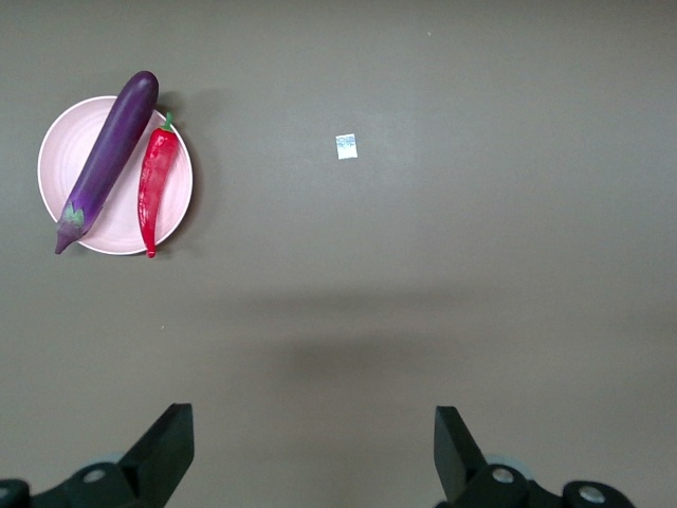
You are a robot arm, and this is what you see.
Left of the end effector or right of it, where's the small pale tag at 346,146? right
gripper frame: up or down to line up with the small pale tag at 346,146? up
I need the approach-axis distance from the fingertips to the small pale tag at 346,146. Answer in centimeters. ~38.0 centimeters
